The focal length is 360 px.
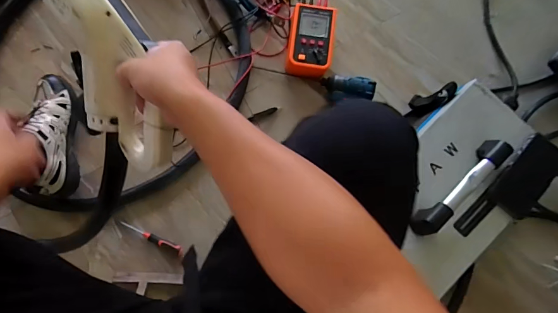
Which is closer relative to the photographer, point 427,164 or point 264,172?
point 264,172

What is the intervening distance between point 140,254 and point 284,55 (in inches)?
23.81

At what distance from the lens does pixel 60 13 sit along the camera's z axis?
0.382 metres

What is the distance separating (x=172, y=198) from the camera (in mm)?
823

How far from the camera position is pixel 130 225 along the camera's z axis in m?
0.796

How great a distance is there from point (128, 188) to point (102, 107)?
0.428 meters

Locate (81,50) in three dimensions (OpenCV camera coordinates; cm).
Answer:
(-23.2, -12.5, 39.2)

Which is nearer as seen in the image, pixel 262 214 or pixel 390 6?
pixel 262 214

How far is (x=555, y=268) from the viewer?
932mm

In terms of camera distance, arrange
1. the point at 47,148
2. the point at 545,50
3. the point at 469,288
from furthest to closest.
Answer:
the point at 545,50 → the point at 469,288 → the point at 47,148

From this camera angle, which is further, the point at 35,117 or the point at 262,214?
the point at 35,117

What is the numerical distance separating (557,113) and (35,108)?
1256 mm

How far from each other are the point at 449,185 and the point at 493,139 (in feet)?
0.438

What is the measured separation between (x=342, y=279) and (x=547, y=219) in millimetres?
929

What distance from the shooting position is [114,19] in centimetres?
37.5

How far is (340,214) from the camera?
0.265 m

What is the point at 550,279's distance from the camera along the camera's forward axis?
3.056ft

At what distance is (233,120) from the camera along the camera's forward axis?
0.303 meters

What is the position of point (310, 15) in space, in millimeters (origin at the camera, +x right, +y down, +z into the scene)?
(72, -344, 883)

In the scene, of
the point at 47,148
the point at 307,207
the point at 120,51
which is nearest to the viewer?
the point at 307,207

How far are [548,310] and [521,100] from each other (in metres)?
0.505

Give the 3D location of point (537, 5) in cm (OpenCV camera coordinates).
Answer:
(64.8, -38.5, 99.3)

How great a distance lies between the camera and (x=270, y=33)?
3.021 feet
